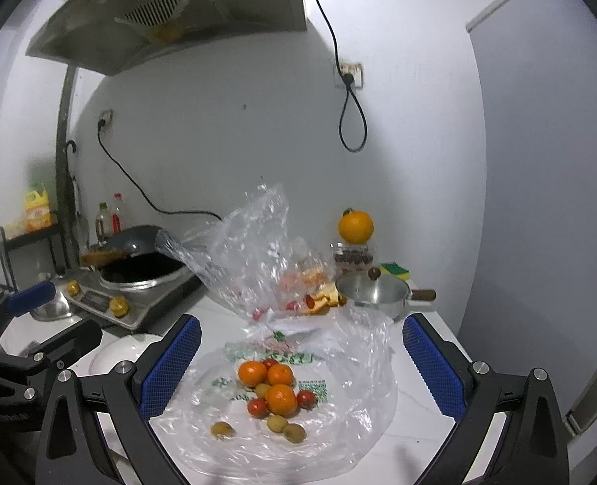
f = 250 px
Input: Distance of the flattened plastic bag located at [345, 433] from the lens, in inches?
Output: The depth is 9 in.
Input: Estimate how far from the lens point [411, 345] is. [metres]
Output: Depth: 0.10 m.
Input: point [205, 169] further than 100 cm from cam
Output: no
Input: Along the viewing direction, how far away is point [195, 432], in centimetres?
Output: Around 23 cm.
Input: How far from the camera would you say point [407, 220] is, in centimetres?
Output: It's about 75 cm away.
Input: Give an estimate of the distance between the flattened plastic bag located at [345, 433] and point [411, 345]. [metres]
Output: Somewhere around 0.23 m.
